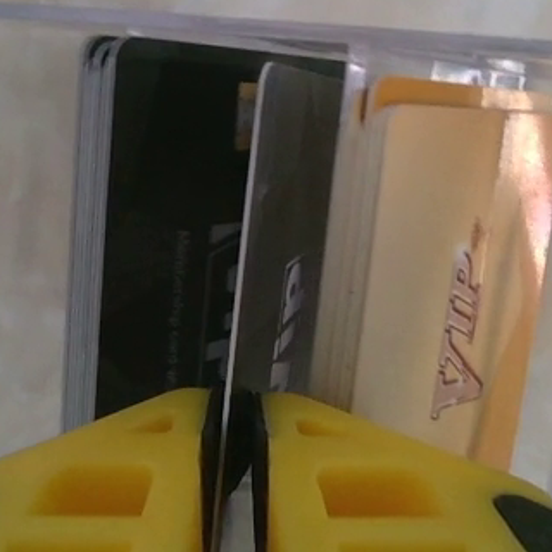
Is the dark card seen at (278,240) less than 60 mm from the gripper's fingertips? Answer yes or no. yes
